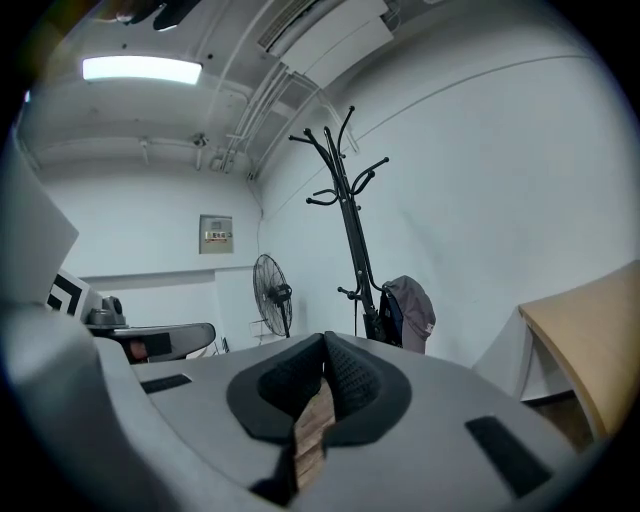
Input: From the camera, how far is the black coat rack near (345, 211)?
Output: 52cm.
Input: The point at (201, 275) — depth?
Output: I'd say 171cm.
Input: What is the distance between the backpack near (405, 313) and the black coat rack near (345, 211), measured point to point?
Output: Straight line: 39cm.
